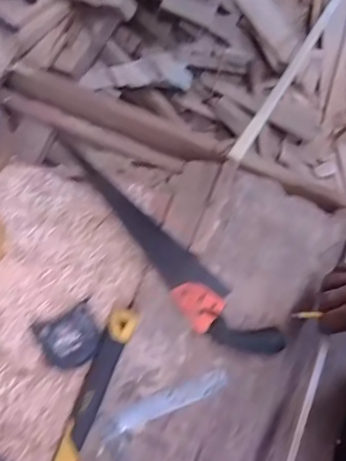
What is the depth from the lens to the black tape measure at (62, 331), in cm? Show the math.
Edge pixels: (42, 352), (99, 326)
Actual size across the view ~ 9.0 cm
Size in the image = sqrt((99 - 42)**2 + (352 - 326)**2) = 63 px
Focal length ~ 450 px
Depth = focal length * actual size / size in the image = 450 * 9.0 / 63 = 64.3 cm
